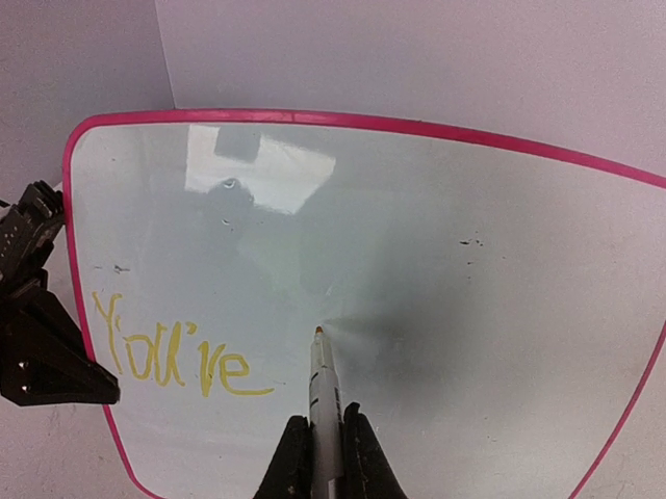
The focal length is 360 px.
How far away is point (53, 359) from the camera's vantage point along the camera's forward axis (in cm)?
16.8

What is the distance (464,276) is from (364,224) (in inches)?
2.04

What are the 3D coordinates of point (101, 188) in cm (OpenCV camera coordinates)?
(-11.5, -3.1, 15.8)

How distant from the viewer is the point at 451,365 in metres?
0.17

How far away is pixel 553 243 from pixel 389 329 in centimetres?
8.9

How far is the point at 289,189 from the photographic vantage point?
0.496 ft

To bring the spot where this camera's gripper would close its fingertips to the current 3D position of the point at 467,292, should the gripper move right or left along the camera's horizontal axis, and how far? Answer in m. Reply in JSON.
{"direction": "right", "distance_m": 0.063}

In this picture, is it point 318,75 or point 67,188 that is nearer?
point 67,188

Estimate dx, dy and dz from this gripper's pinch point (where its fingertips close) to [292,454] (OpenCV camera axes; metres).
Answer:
(-0.009, -0.006, -0.025)

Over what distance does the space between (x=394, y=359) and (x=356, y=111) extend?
44.4 centimetres

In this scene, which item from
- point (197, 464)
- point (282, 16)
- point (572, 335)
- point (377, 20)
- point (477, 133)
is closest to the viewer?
point (477, 133)

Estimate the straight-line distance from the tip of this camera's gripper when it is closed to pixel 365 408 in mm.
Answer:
91

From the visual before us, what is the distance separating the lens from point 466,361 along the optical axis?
0.17m

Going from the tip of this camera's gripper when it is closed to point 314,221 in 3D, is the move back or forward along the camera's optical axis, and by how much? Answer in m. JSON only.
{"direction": "forward", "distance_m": 0.060}

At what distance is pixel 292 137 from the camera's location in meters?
0.14

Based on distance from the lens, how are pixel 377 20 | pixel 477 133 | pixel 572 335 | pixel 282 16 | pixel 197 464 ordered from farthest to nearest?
pixel 282 16
pixel 377 20
pixel 197 464
pixel 572 335
pixel 477 133

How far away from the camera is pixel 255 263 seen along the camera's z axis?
16.2 centimetres

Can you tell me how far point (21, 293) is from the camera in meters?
0.17

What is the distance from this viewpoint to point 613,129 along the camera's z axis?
1.074ft

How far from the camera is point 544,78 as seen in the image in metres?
0.34

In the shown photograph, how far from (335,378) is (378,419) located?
7.8 cm

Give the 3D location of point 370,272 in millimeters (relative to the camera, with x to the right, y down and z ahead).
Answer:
(20, 10, 158)

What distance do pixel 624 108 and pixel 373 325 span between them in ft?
1.37

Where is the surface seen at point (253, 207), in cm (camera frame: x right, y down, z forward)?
(-3.2, -1.9, 15.5)

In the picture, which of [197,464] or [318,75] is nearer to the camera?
[197,464]

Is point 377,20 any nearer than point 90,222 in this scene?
No

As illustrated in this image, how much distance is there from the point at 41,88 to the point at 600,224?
0.74m
